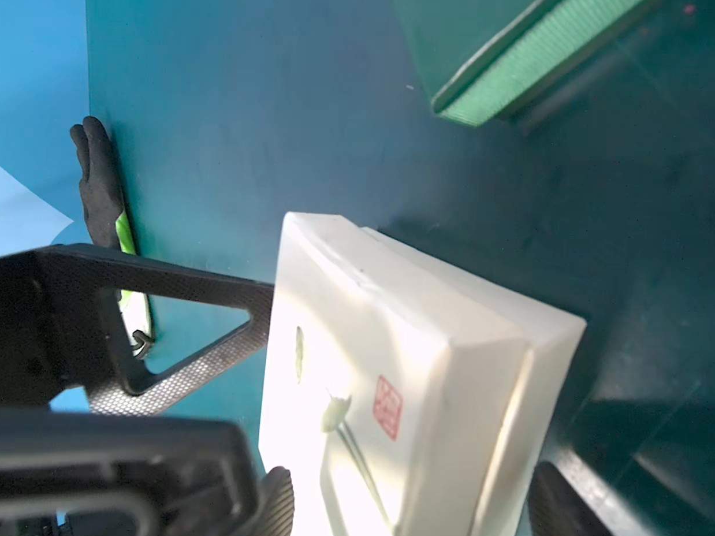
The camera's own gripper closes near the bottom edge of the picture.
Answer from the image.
**Question:** From fingertips to the plain white box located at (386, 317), what's the distance in cm? A rough figure will do.
**Answer:** approximately 5cm

